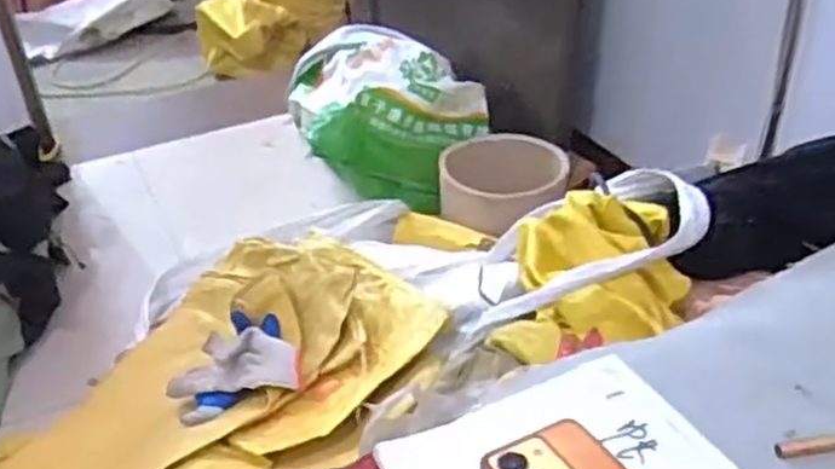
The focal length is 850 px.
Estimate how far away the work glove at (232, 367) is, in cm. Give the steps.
Edge pixels: (167, 395), (295, 347)
Physical size ≈ 18.1 cm
Size in the image = √((295 − 167)² + (395 − 347)²) = 137 px
Depth = focal length × physical size / size in the image = 850 × 18.1 / 137 = 112.3 cm
